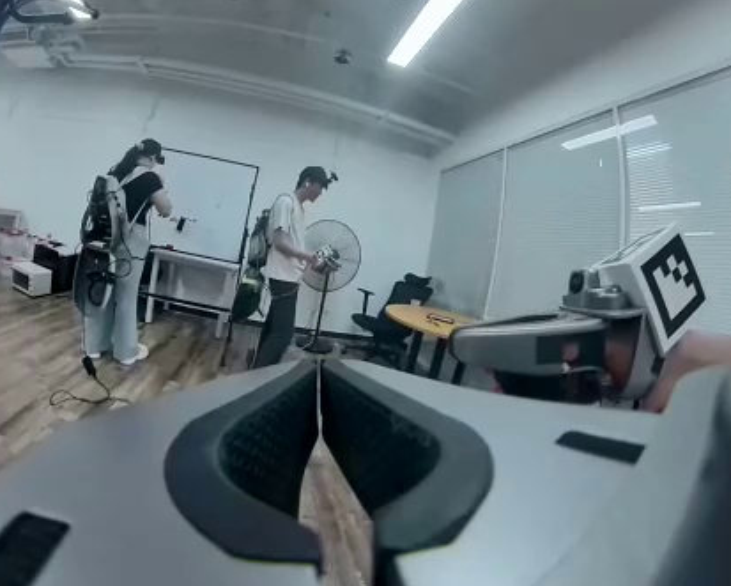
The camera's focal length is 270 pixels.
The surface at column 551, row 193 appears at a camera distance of 189.2 cm.
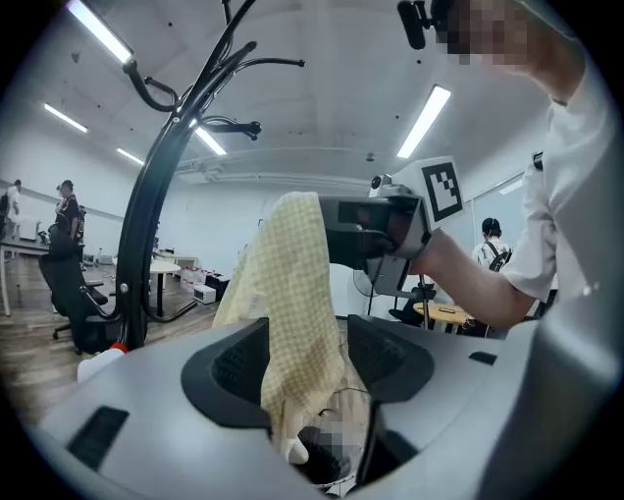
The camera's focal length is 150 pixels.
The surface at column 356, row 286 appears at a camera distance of 267.8 cm.
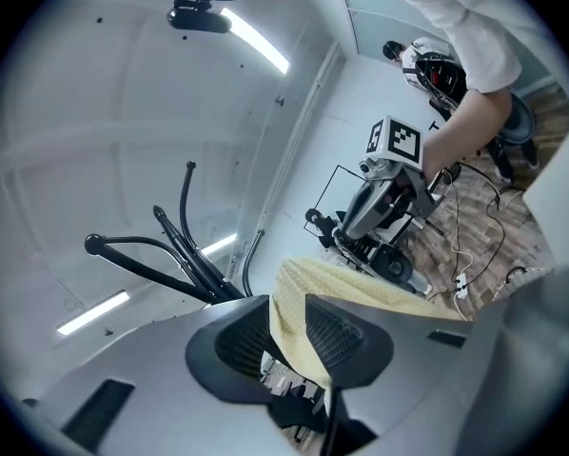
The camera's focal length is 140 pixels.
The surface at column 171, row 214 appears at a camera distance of 224.5 cm.
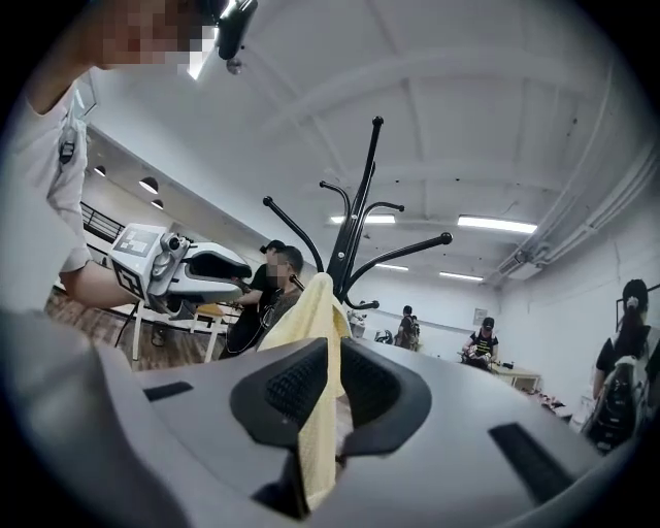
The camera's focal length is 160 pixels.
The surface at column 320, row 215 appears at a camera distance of 414.3 cm.
